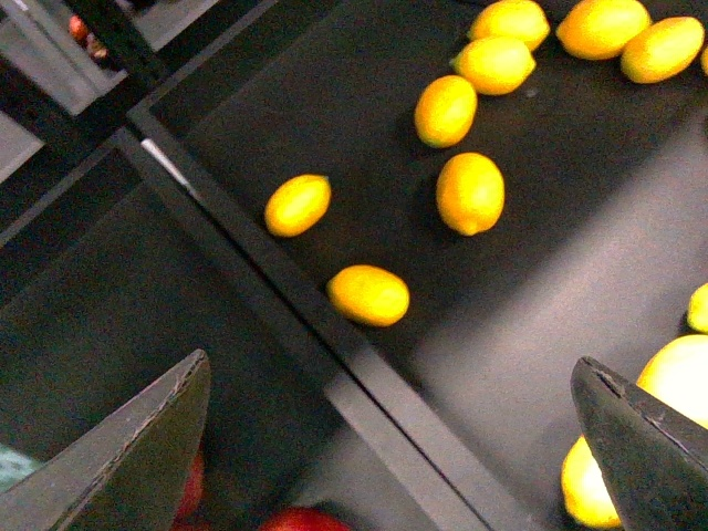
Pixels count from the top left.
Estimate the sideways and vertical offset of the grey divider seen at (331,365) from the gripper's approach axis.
Left 2.8 centimetres; down 18.9 centimetres
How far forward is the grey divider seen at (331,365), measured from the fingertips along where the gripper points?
21.0 centimetres
